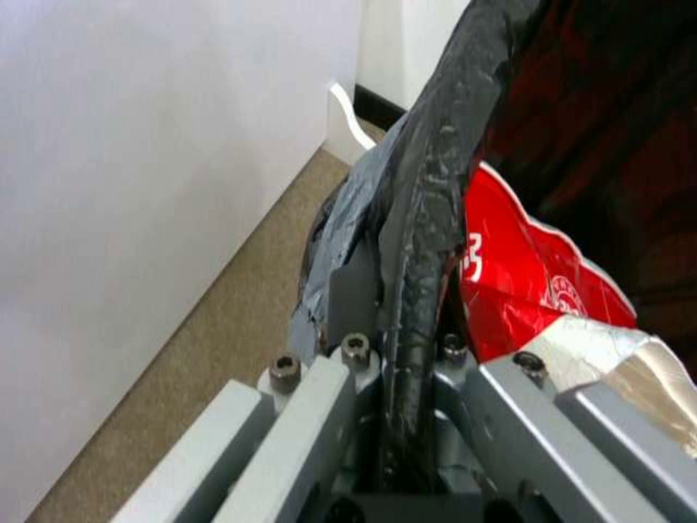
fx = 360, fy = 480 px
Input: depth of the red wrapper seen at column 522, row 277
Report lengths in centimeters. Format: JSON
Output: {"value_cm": 15.1}
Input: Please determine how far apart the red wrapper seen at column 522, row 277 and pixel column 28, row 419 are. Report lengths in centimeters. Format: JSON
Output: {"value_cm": 43.3}
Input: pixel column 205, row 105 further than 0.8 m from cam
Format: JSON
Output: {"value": false}
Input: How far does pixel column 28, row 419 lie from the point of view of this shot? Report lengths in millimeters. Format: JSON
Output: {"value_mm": 333}
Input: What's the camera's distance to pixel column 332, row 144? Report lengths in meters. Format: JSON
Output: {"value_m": 0.681}
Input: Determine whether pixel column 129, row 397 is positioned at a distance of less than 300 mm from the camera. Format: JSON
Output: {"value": false}
